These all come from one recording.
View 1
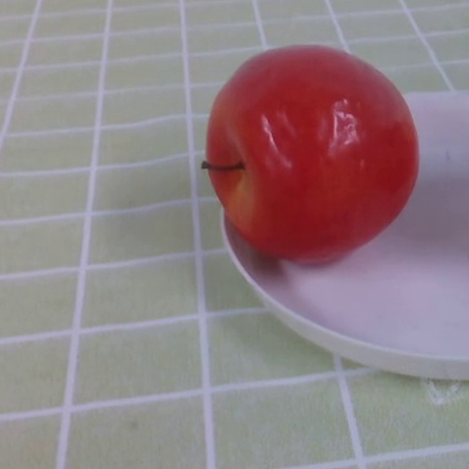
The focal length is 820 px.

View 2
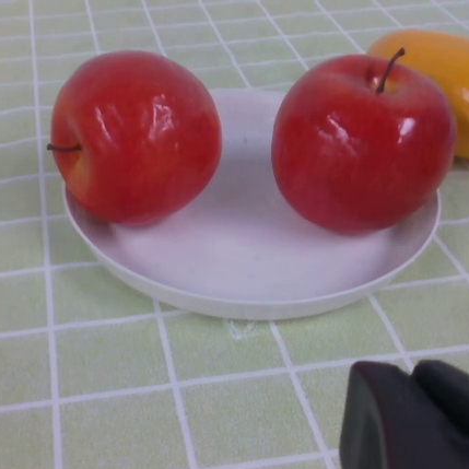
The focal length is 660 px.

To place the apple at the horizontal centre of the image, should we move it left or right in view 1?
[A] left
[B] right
[A] left

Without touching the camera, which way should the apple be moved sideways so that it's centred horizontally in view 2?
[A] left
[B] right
[B] right

